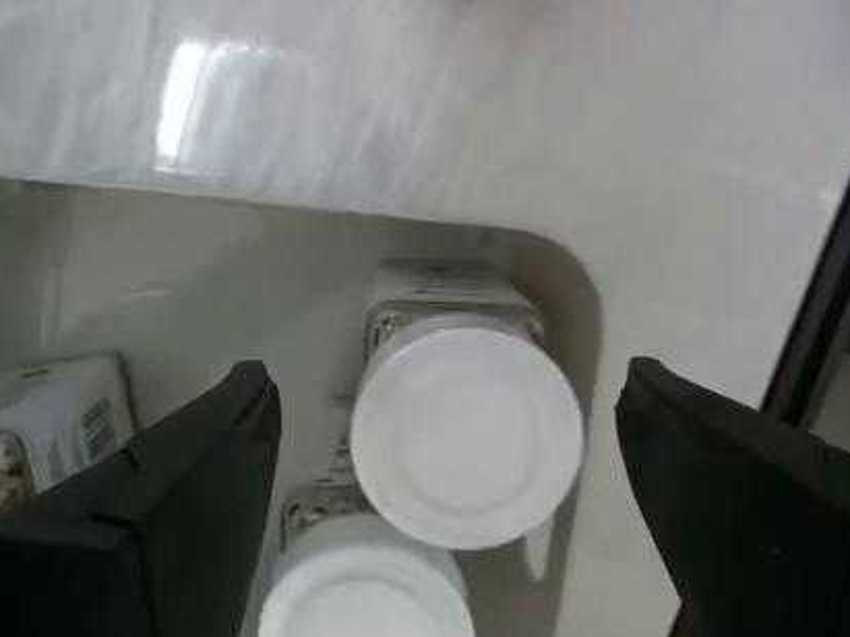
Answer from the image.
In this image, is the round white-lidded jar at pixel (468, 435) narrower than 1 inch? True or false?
false
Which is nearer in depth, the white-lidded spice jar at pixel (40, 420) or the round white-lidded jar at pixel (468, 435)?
the round white-lidded jar
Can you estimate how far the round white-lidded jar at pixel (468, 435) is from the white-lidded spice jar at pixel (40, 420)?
4.8 inches
